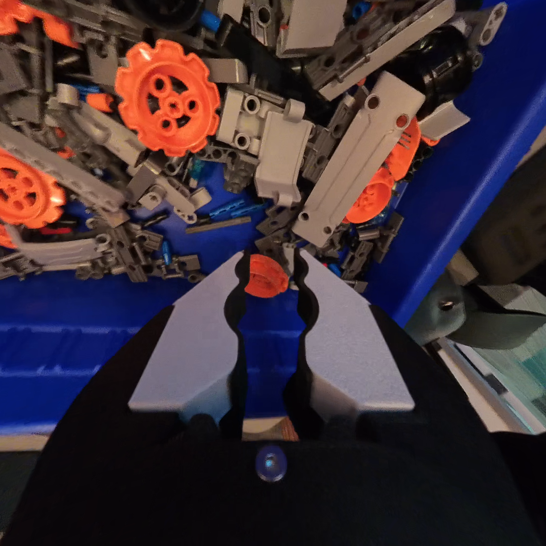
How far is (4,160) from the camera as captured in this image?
124 millimetres

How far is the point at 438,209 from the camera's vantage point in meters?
0.161

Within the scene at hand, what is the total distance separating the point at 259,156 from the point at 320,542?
0.140 meters

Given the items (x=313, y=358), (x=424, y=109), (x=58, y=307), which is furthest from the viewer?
(x=58, y=307)

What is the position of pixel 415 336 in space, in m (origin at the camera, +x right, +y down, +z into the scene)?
(0.143, 0.065, 0.263)

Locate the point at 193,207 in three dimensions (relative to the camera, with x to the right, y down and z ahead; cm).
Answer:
(-4.6, -3.8, 15.6)

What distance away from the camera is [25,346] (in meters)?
0.133

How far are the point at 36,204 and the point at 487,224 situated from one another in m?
0.291

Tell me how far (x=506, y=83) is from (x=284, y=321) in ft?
0.573

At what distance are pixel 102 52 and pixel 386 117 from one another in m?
0.126

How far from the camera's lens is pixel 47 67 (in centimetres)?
10.7

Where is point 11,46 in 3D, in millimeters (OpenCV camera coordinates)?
(-97, -83, 100)

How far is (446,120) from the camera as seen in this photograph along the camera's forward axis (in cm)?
14.0

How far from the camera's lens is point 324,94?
0.133 meters

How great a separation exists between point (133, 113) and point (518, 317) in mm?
637

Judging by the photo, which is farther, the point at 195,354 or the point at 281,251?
the point at 281,251

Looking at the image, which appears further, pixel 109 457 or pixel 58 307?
pixel 58 307

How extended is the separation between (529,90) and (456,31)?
0.148 feet

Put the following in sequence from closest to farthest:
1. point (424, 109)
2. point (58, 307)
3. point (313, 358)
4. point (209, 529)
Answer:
point (209, 529), point (313, 358), point (424, 109), point (58, 307)

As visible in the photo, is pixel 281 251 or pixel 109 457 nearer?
pixel 109 457

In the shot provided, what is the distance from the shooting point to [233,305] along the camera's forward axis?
3.87 inches

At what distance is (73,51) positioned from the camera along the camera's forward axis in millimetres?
109

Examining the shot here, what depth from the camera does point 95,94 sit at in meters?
0.121
